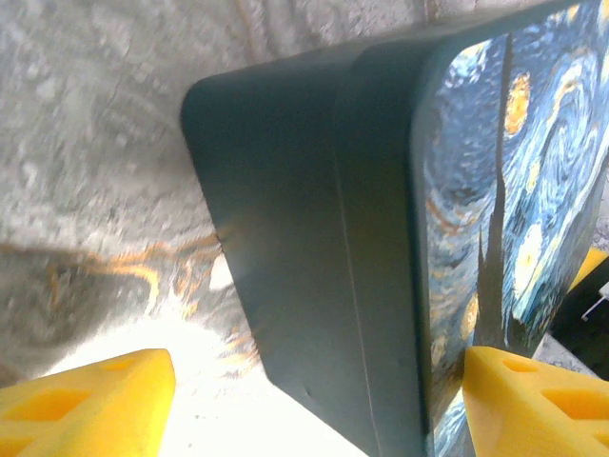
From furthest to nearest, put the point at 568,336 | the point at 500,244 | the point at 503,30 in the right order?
the point at 568,336, the point at 500,244, the point at 503,30

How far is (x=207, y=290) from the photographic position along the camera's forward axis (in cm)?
12.3

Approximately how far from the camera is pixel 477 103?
62mm

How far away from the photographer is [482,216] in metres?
0.076

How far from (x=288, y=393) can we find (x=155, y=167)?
94mm

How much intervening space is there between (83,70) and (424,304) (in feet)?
0.297

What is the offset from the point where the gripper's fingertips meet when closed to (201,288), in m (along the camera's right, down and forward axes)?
(-0.036, -0.016, 0.028)

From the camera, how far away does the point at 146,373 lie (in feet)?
0.263

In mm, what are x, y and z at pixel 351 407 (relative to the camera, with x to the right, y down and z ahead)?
(12, 50, 104)

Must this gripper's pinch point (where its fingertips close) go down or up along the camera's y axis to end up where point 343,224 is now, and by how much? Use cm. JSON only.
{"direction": "up", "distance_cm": 3.6}

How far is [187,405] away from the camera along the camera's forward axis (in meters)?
0.127

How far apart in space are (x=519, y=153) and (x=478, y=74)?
1.18 inches

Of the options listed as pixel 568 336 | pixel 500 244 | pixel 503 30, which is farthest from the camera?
pixel 568 336

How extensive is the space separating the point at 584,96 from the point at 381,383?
0.335 ft

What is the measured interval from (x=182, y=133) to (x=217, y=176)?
0.059 ft

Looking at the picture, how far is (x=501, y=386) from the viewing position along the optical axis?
0.238 ft

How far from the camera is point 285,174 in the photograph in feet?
0.251

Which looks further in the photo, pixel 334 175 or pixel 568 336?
pixel 568 336

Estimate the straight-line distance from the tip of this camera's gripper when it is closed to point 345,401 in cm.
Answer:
2.0

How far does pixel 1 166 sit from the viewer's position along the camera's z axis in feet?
0.259

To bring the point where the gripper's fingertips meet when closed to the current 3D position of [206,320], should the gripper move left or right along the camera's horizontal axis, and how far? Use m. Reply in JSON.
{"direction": "left", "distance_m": 0.036}

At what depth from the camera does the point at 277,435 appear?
0.165 metres

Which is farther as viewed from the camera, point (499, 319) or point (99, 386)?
point (499, 319)

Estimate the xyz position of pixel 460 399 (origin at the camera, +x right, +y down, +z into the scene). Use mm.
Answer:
(38, 43, 94)

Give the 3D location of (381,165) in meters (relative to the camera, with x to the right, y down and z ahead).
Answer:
(0.011, -0.010, 0.057)

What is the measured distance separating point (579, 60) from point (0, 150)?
0.465 feet
